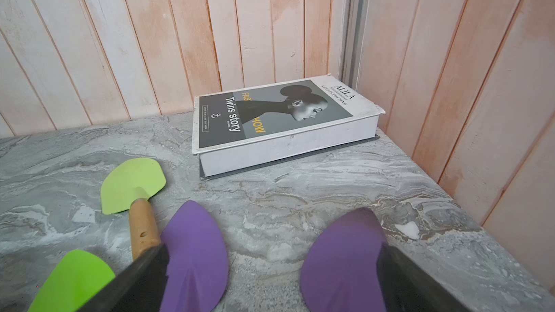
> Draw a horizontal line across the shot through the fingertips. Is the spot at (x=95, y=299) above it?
No.
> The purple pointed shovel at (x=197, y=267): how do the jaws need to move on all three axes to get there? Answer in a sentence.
For the jaws to reach the purple pointed shovel at (x=197, y=267), they need to travel 71 mm to the left, 111 mm down and 70 mm forward.
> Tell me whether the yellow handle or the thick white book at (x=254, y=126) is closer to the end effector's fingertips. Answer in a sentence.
Of the yellow handle and the thick white book, the one closer to the gripper's fingertips is the yellow handle.
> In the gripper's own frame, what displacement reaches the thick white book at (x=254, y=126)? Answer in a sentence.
It's 31 mm to the left, 56 mm down and 231 mm forward.
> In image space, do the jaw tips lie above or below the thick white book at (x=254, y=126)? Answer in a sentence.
The jaw tips appear below the thick white book at (x=254, y=126) in the picture.
